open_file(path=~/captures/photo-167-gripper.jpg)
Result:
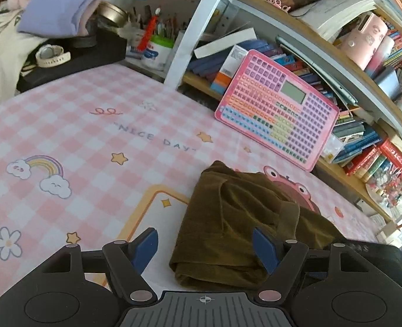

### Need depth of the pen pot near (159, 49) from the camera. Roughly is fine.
58 cm

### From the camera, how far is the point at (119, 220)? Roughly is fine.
23 cm

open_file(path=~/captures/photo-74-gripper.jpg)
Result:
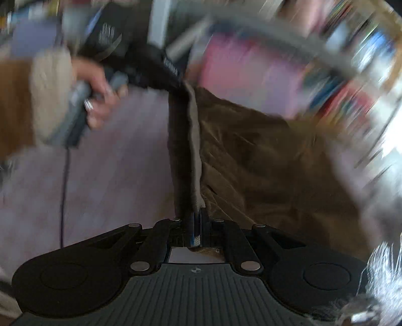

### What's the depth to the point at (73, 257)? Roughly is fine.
5 cm

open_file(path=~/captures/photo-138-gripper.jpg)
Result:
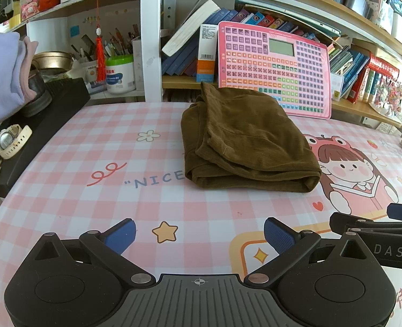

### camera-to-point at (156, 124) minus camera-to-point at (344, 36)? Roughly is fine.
-9 cm

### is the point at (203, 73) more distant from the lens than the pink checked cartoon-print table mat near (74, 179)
yes

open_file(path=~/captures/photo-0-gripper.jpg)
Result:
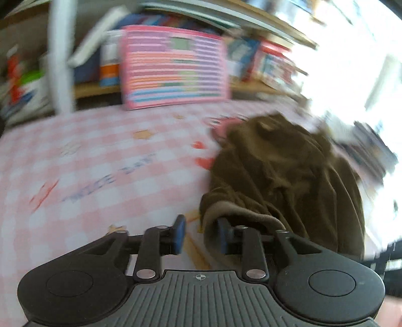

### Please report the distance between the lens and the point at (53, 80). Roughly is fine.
27 cm

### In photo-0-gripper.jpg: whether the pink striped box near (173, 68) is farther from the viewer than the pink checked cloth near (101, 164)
yes

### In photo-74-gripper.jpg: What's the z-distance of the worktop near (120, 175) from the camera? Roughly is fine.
35 cm

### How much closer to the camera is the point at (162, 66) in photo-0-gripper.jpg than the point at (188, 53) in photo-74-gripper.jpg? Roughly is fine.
7 cm

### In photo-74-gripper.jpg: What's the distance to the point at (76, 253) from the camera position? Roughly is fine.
6 cm

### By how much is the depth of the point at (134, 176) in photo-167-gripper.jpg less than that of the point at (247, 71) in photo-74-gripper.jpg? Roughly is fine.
21 cm

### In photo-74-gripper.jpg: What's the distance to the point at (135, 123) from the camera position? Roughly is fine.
49 cm

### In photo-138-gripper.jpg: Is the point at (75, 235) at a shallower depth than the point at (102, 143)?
yes

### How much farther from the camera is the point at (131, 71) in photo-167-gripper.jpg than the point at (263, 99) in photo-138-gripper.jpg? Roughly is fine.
24 cm

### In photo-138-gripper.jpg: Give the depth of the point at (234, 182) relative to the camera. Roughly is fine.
23 cm

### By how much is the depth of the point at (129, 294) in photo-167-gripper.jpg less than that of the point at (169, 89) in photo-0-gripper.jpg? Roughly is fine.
36 cm

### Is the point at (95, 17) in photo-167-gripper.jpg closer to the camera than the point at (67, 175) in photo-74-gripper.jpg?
no

